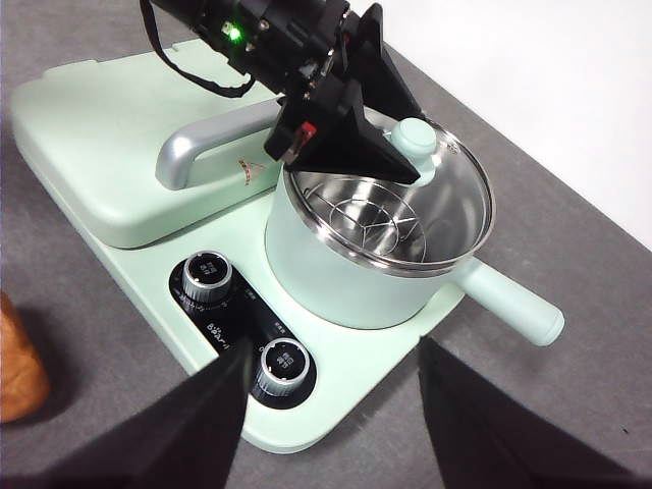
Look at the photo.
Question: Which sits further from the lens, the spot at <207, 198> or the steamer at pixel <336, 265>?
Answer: Looks like the spot at <207, 198>.

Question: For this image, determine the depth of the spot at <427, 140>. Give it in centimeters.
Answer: Roughly 29.2 cm from the viewpoint.

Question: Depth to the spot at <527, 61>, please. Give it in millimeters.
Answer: About 638 mm from the camera.

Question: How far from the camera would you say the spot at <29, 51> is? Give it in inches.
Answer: Depth: 20.0 in.

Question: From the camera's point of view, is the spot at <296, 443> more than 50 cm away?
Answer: no

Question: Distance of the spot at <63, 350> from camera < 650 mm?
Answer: yes

